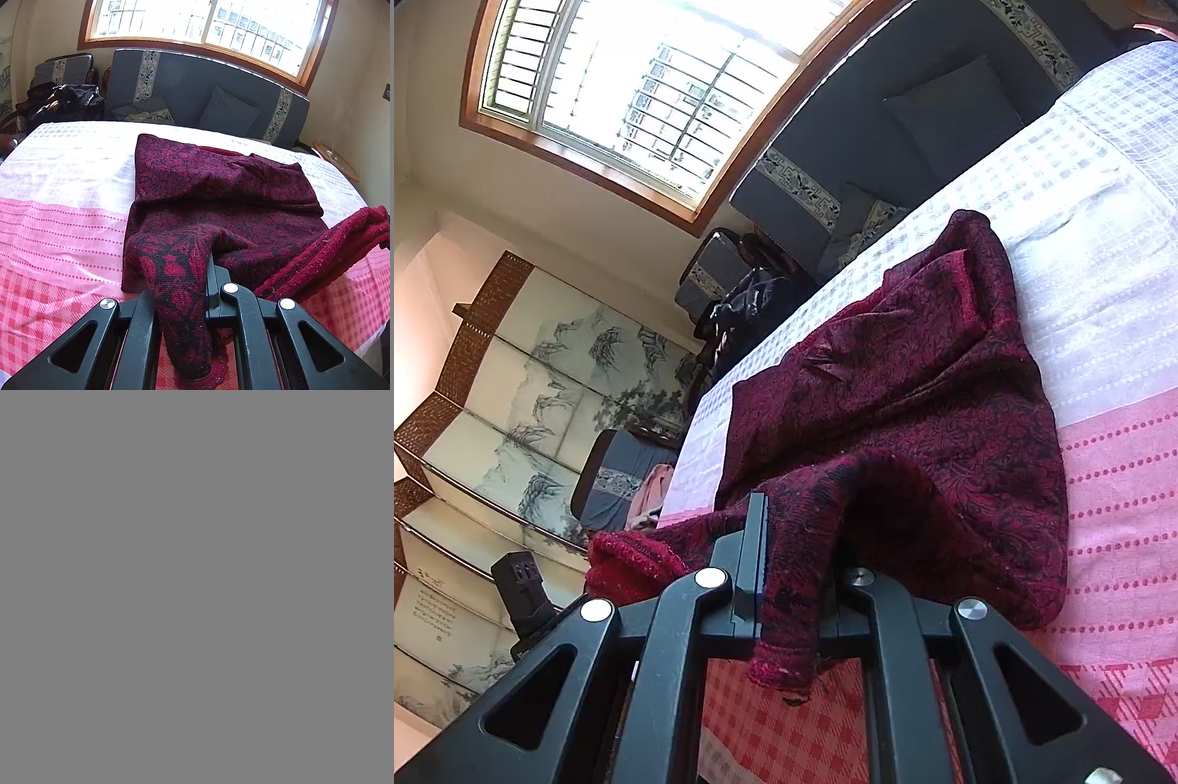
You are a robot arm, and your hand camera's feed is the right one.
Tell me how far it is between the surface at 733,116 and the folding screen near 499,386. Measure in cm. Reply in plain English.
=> The estimated distance from the folding screen near 499,386 to the surface at 733,116 is 190 cm.
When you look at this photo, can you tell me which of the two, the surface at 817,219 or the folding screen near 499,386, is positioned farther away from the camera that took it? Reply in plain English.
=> Comparing the folding screen near 499,386 and the surface at 817,219, the more distant object is the folding screen near 499,386.
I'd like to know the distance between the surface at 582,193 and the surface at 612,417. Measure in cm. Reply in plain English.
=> The segment joining the surface at 582,193 and the surface at 612,417 has a length of 130 cm.
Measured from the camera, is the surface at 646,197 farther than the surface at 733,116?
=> Yes
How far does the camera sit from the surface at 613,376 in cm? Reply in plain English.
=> Along the camera's viewing axis, the surface at 613,376 is 204 cm out.
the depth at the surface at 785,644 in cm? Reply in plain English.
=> The surface at 785,644 lies at roughly 6 cm from the camera.
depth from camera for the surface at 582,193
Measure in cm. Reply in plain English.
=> The estimated depth of the surface at 582,193 from the camera is 155 cm.
